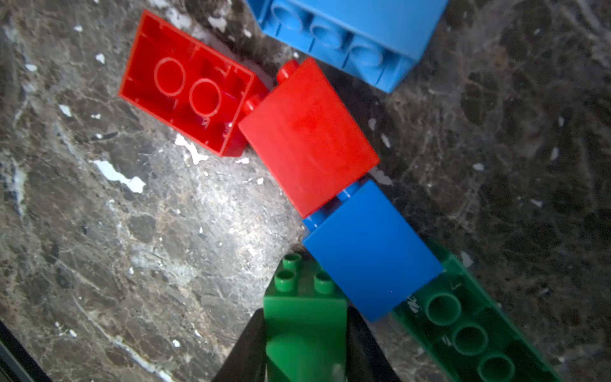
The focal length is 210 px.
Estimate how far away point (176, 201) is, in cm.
11.4
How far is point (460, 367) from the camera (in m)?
0.09
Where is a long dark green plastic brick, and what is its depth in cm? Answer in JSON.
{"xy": [450, 314], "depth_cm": 8.5}
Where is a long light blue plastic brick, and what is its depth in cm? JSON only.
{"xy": [370, 37], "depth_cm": 6.4}
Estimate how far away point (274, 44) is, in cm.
9.7
